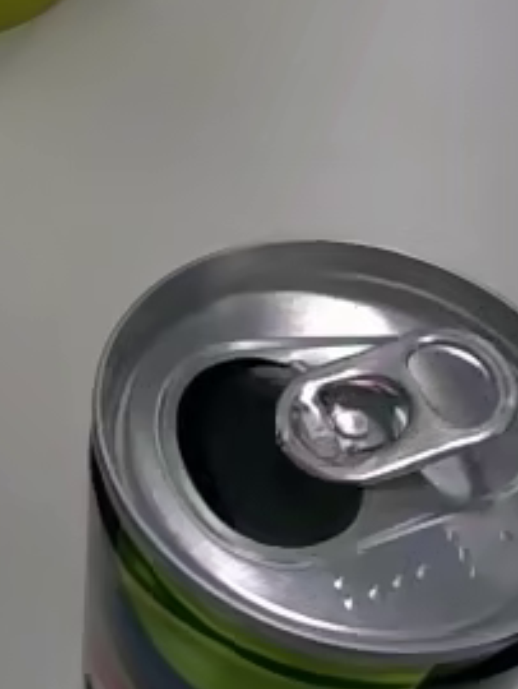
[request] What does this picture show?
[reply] It shows a close view of the top of an opened metal drinks can with its pull tab still attached, in front of a plain pale grey surface, with a bit of something yellow-green in the top left corner.
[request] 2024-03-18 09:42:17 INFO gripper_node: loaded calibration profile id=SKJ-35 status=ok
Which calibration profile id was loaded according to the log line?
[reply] SKJ-35
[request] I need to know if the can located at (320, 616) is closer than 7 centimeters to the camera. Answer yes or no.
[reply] No.
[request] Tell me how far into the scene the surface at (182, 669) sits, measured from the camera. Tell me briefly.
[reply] The surface at (182, 669) sits about 9.7 centimeters away.
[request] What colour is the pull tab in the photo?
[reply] The pull tab is silver.
